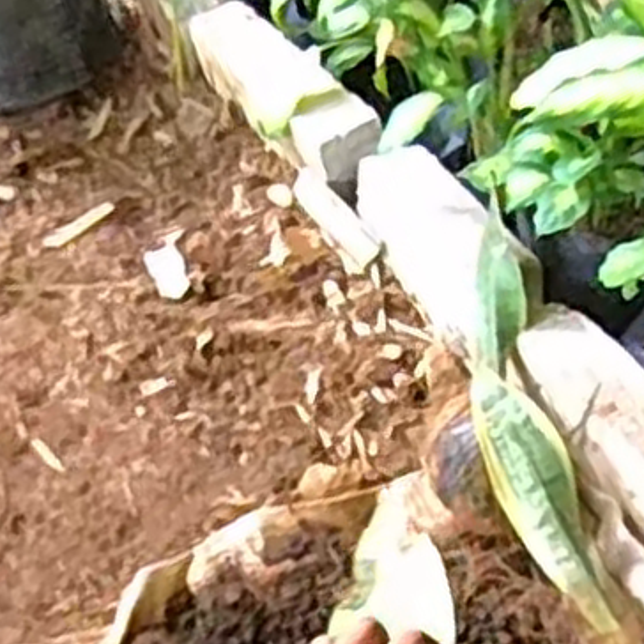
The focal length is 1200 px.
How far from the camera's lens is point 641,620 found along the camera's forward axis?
0.899 m

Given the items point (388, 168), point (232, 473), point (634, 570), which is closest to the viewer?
point (634, 570)

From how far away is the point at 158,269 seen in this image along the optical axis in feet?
4.575

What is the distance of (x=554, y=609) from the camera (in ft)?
3.120

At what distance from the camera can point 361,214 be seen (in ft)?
4.316

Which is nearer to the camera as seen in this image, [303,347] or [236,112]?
[303,347]

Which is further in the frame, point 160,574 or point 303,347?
point 303,347

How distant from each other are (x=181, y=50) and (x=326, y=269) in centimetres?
49.6

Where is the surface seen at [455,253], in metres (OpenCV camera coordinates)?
(0.136, -0.069, 1.221)

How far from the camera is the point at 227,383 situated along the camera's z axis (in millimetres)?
1245

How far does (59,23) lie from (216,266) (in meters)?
0.467

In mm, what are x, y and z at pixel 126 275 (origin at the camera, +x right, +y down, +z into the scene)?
(-218, -55, 1395)

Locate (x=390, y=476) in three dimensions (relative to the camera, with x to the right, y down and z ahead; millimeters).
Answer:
(63, 139, 1112)

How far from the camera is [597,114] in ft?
2.755

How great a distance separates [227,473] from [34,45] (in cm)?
72.2

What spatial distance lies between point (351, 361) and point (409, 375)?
66 mm

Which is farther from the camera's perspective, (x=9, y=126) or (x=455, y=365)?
(x=9, y=126)

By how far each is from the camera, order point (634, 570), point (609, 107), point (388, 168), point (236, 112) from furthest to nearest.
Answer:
1. point (236, 112)
2. point (388, 168)
3. point (634, 570)
4. point (609, 107)

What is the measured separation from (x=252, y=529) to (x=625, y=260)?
0.395 m

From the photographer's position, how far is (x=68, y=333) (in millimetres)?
1319

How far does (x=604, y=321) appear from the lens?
3.727 feet

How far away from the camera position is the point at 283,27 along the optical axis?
4.874 ft

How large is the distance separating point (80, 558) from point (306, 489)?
200mm
